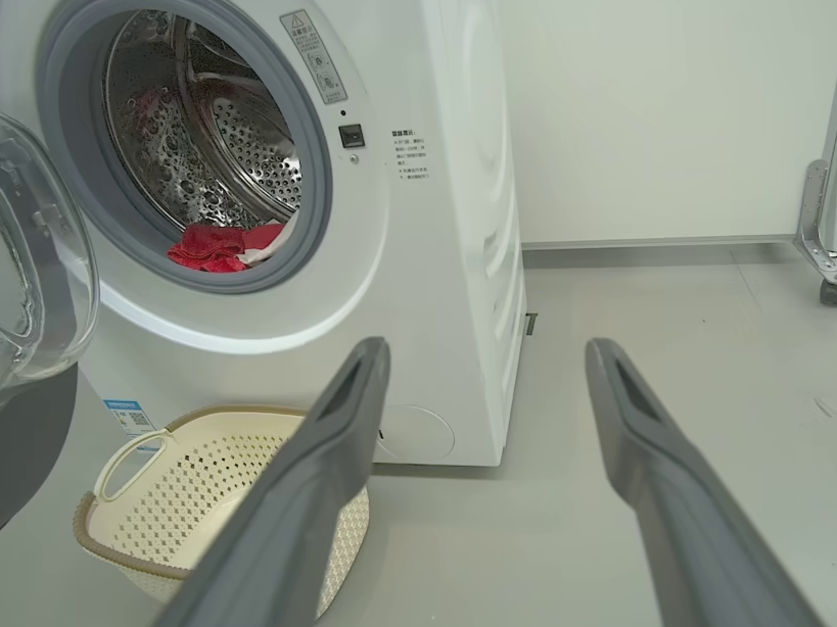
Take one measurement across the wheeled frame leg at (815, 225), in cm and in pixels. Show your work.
Physical size ≈ 24.7 cm
Edges: (806, 178), (832, 304)
Apparent size = sqrt((832 - 806)^2 + (304 - 178)^2) = 129 px
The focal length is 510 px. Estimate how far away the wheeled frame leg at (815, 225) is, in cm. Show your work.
Depth = focal length * physical size / apparent size = 510 * 24.7 / 129 = 97.7 cm
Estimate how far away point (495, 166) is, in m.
0.691
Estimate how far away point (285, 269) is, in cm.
55.7
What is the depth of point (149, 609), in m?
0.582
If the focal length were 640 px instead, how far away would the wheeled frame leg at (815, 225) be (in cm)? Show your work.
Depth = focal length * physical size / apparent size = 640 * 24.7 / 129 = 122.5 cm
